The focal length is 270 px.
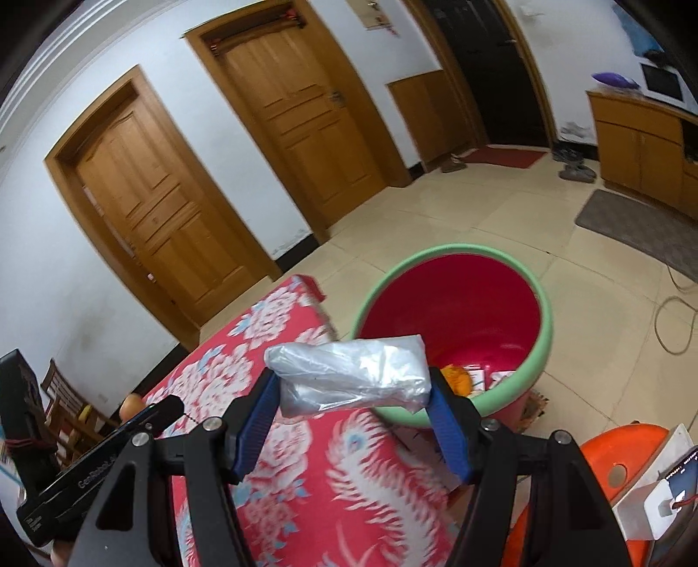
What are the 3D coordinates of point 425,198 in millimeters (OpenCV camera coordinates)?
(546, -750, 1769)

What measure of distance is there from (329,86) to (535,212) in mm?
1836

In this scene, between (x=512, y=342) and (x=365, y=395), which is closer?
(x=365, y=395)

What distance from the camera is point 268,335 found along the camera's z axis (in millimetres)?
398

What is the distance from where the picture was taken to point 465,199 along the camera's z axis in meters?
1.513

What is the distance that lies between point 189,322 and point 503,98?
3.366 metres

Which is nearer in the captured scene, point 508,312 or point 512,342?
point 508,312

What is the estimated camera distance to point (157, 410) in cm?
14.2

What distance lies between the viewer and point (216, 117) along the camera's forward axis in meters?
1.281

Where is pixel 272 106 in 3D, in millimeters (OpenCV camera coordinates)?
(-585, -1492, 1570)

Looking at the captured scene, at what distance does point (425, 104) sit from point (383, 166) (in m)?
0.728

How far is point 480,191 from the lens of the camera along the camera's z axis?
149.9 cm

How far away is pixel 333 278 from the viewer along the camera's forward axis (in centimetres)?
156.8

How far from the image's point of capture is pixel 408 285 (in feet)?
1.248

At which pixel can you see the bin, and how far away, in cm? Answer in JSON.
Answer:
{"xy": [541, 349], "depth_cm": 18.8}

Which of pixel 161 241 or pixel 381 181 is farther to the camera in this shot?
pixel 381 181

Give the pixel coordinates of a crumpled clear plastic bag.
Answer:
(349, 375)

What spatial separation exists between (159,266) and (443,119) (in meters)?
2.766

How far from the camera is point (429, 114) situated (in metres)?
1.861
